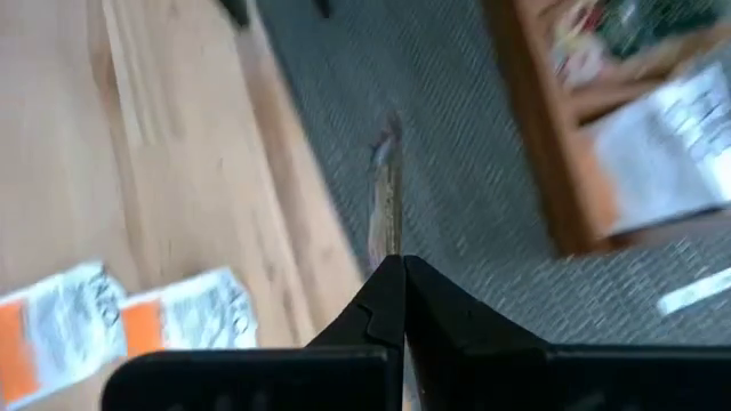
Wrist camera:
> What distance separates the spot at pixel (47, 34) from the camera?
Close to 27.3cm.
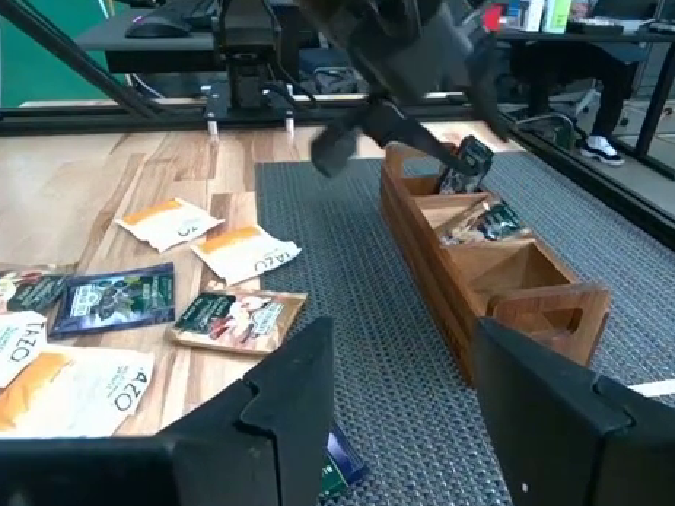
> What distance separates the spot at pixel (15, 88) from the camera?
Close to 283.3cm.
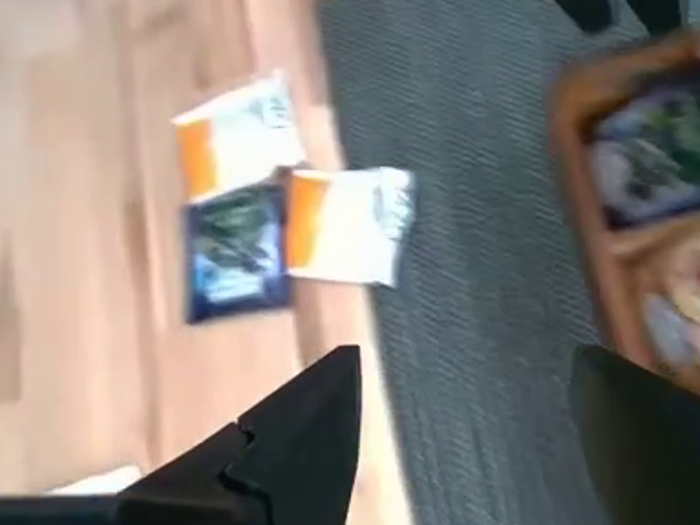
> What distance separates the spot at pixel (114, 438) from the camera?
Close to 35.9cm.
